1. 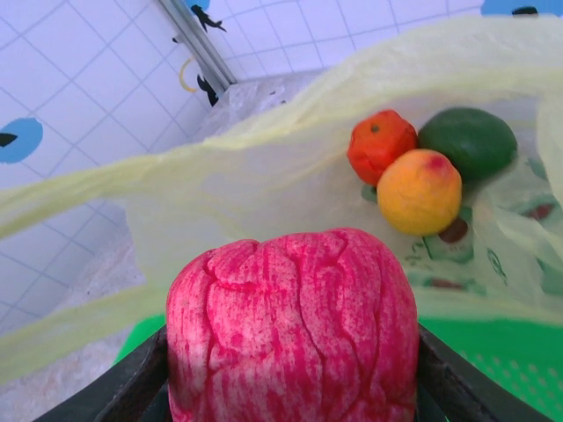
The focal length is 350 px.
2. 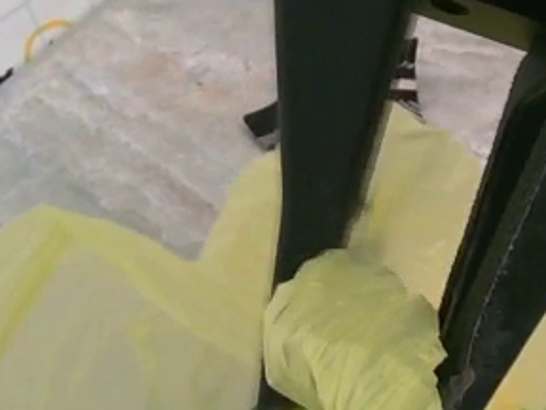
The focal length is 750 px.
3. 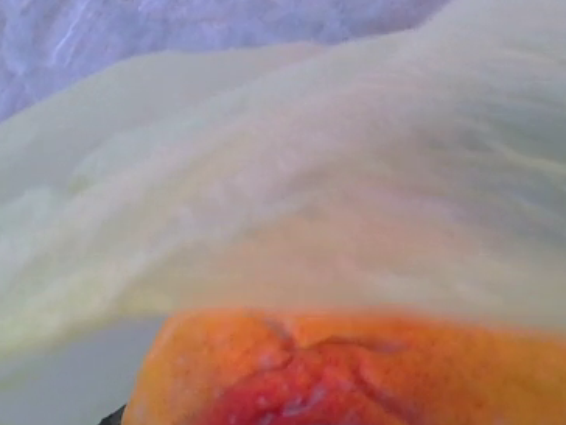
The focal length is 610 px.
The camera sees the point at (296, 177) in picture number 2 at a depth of 9.1 cm.
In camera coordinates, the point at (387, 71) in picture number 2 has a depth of 8.4 cm.
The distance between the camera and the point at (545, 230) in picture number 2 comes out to 8.7 cm.
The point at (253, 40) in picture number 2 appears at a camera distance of 66.3 cm.
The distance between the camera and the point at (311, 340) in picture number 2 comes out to 8.9 cm.
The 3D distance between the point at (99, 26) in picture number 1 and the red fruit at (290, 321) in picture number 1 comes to 71.1 cm.
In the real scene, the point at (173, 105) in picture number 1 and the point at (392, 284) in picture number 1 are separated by 73.8 cm, point to point.
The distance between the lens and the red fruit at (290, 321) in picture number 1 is 6.5 cm.
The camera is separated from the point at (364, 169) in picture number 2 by 9.0 cm.
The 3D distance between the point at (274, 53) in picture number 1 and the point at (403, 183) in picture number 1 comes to 49.5 cm.
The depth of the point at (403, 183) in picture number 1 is 27.4 cm.
